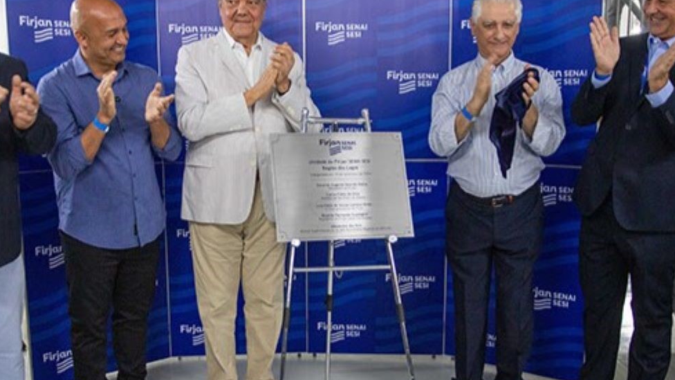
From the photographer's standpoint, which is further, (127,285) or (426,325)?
(426,325)

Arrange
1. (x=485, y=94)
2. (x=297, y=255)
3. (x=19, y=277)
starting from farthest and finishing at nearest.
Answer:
1. (x=297, y=255)
2. (x=485, y=94)
3. (x=19, y=277)

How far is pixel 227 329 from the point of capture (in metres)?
2.76

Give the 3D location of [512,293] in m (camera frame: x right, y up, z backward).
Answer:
(0.76, -0.45, -2.70)

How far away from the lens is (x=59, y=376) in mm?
3074

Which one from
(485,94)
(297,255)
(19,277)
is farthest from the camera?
(297,255)

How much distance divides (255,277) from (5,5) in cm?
167

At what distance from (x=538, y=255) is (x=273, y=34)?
1728 millimetres

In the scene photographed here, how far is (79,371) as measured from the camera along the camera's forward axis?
249 cm

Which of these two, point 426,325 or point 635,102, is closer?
point 635,102

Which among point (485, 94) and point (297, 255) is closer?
point (485, 94)

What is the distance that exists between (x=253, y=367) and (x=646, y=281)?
1.71m

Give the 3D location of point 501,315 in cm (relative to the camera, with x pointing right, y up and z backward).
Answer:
(72, -55, -274)

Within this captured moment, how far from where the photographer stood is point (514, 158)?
2611 mm

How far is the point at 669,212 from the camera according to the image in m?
2.36

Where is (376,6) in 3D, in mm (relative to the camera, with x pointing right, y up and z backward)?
(207, 978, -3253)

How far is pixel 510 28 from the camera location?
2.49 m

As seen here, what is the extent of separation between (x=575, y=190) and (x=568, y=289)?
73 centimetres

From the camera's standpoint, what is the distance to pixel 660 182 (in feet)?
7.74

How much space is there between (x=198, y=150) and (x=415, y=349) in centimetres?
178

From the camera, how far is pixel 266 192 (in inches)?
103

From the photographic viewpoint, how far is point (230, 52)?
102 inches

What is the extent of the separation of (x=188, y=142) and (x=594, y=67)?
6.31ft
